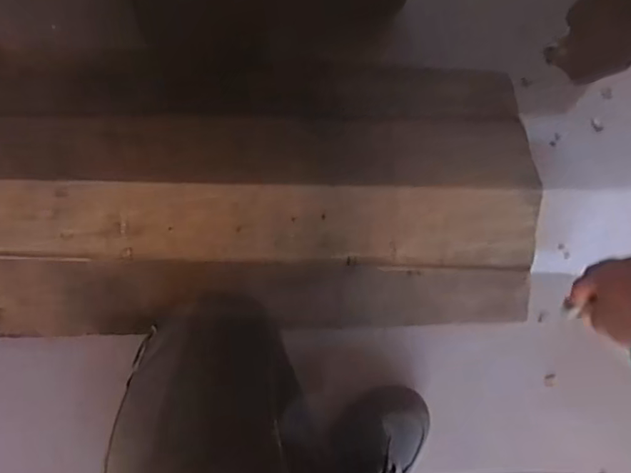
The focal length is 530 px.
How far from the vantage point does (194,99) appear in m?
0.56

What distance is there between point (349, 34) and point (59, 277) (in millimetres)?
410

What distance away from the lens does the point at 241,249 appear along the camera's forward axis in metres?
0.60

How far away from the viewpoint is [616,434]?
0.78 meters

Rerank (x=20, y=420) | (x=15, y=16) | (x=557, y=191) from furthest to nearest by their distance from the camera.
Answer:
(x=557, y=191) > (x=20, y=420) > (x=15, y=16)

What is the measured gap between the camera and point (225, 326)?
505mm

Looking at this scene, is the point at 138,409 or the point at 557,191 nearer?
the point at 138,409

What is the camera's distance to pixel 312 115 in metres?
0.61

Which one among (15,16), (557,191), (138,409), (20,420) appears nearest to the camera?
(138,409)

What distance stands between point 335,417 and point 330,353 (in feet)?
0.24

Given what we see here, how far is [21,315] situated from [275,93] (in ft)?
1.19

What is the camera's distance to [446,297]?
0.70 metres

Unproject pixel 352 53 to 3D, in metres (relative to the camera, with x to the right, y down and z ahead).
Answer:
(0.037, -0.203, 0.611)

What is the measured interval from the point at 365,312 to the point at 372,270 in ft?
0.17

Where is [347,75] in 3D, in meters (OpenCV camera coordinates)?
(0.031, -0.181, 0.617)

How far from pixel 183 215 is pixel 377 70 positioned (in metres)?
0.28

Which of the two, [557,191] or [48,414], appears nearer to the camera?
[48,414]

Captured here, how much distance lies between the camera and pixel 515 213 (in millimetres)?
716

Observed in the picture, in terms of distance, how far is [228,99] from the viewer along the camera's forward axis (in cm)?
57.0

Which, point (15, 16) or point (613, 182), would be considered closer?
point (15, 16)

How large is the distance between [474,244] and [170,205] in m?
0.38

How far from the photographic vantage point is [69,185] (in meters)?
0.54

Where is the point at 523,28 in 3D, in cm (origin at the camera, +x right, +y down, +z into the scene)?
(28.3, -29.4, 82.5)
